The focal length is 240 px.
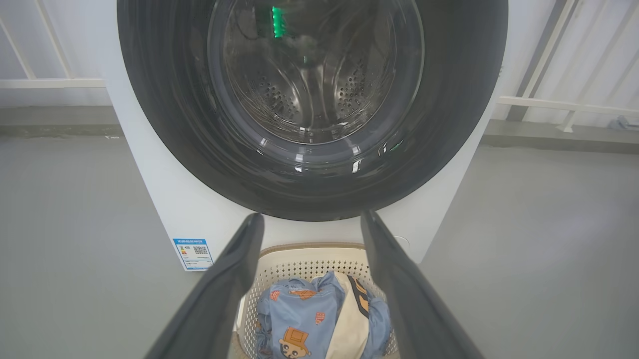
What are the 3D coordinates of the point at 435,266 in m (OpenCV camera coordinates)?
(0.309, 0.198, 0.662)

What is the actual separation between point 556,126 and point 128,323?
2206 millimetres

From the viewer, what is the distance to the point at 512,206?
909 millimetres

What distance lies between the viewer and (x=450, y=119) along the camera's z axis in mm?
361

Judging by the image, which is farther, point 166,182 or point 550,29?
point 550,29

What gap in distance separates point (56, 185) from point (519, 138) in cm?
211.4

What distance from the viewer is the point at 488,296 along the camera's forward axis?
1.953 feet

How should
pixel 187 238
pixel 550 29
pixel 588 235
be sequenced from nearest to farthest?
pixel 187 238, pixel 588 235, pixel 550 29

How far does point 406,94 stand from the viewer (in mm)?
372

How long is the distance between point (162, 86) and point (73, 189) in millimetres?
821

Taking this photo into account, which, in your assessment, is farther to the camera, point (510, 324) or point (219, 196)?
point (510, 324)

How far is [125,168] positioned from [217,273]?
1124 mm

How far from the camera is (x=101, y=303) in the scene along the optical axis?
518 millimetres

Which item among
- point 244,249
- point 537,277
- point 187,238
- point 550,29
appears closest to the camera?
point 244,249

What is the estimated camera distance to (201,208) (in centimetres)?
46.4

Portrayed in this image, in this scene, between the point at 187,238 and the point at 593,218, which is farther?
the point at 593,218

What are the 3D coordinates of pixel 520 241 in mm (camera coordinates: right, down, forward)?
(632, 152, 763)

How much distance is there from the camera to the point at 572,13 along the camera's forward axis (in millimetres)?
1061

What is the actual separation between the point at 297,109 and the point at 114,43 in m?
0.26

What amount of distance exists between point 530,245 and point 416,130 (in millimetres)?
679

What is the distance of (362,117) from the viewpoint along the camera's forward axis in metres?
0.42

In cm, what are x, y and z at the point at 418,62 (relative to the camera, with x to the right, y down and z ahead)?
(13.6, -18.1, 33.7)

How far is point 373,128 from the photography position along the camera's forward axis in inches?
16.44
